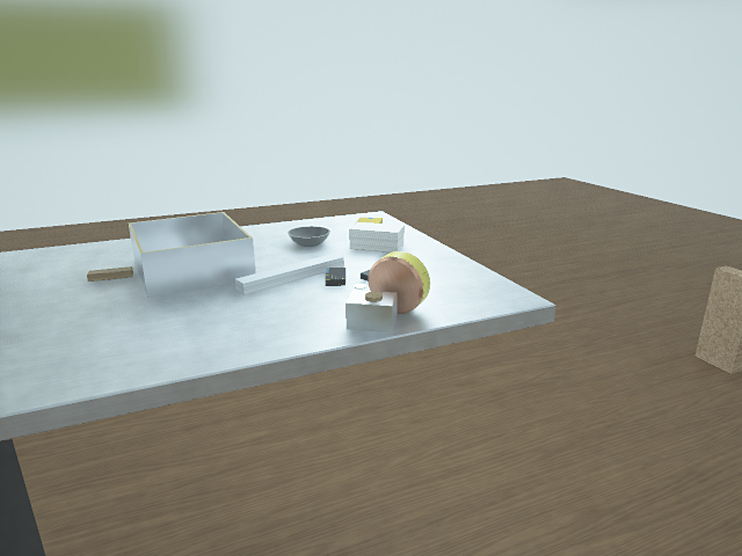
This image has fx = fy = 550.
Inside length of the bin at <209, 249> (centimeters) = 18.8 cm
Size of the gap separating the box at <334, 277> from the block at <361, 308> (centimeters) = 11.3 cm
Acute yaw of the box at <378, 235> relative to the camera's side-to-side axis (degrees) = 17 degrees
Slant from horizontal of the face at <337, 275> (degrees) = 2 degrees
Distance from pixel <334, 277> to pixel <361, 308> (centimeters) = 17.7 cm
